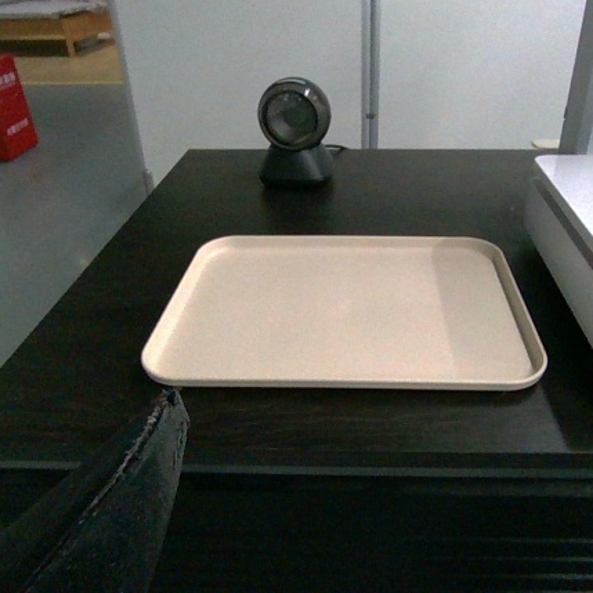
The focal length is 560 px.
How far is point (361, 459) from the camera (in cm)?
35.6
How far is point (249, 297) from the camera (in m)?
0.506
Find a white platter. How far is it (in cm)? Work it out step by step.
Position in the image: (266, 310)
Endpoints: (167, 309), (527, 314)
Size in the image = sqrt((527 - 167)^2 + (314 - 309)^2) = 360 px
Actual size ≈ 30.3 cm
Distance from the camera = focal length * actual size / size in the image = 560 * 30.3 / 360 = 47.1 cm
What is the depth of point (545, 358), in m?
0.409
